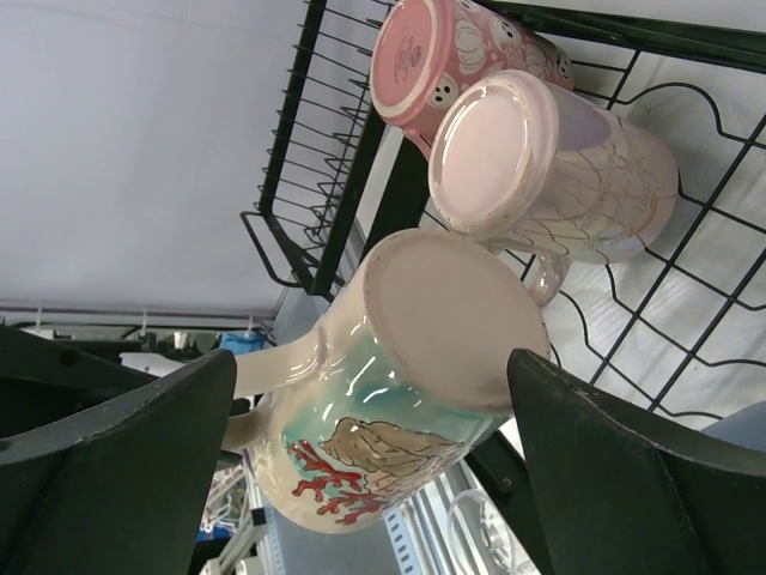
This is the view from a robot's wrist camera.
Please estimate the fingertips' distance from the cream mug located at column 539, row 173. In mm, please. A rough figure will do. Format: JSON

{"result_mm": 116}

